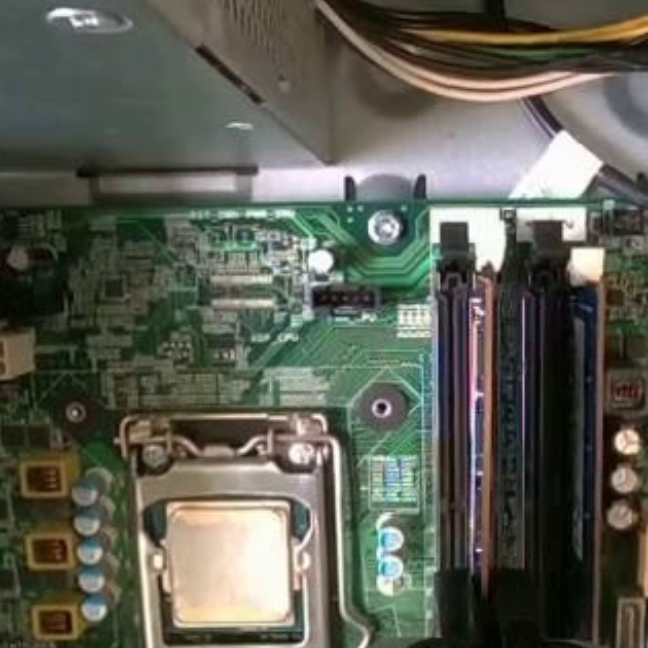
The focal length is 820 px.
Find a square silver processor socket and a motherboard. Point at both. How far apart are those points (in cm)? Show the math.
Square silver processor socket: at (227, 579), depth ≈ 19.9 cm
Motherboard: at (95, 459), depth ≈ 19.9 cm
Difference across the image ≈ 4.4 cm
Depth difference = 19.9 - 19.9 = 0.0 cm
Straight-line distance = sqrt(difference across the image^2 + depth difference^2) = sqrt(4.4^2 + 0.0^2) = 4.4 cm
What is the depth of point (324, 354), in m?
0.20
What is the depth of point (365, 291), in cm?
19.0
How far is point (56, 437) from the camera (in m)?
0.20
